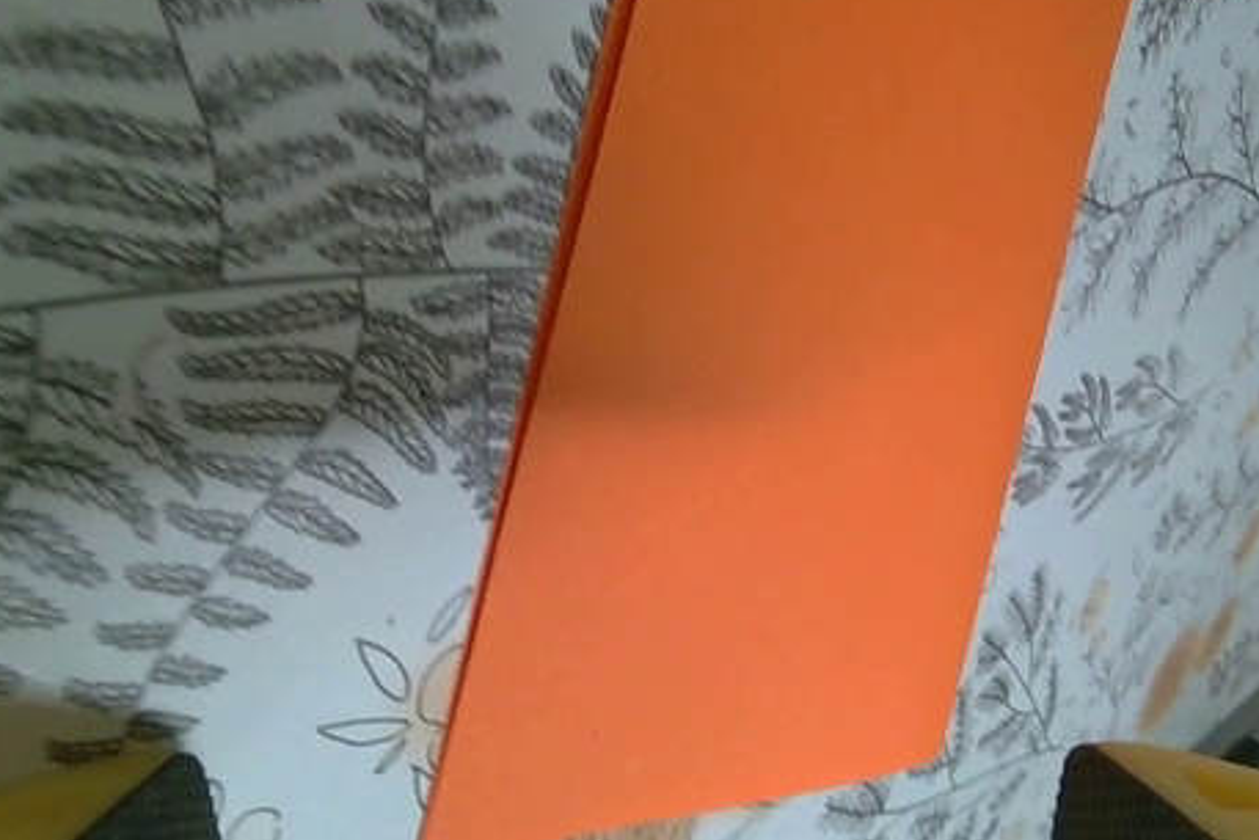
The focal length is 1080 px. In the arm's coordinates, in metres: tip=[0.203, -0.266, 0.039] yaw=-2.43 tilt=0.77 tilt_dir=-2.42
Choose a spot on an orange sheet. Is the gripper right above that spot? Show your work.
Orange sheet: pixel (833, 163)
Spot straight below the gripper: (451, 655)
Gap right in the image ≈ 0.053 m
Gap up in the image ≈ 0.043 m
Image right, in the arm's axes = (cos(yaw), sin(yaw)) = (cos(-2.43), sin(-2.43)) = (-0.757, -0.653)
Image up, in the arm's axes = (-sin(yaw), cos(yaw)) = (0.653, -0.757)
Move = gap right × image right + gap up × image up = 0.053 × (-0.757, -0.653) + 0.043 × (0.653, -0.757) = (-0.012, -0.067) m
Goal = tip + move = (0.203, -0.266) + (-0.012, -0.067) = (0.191, -0.333) m
Length of the move = √((-0.012)² + (-0.067)²) = 0.068 m
Lined up (within 0.02 m)? 0.068 ≥ 0.02, so no
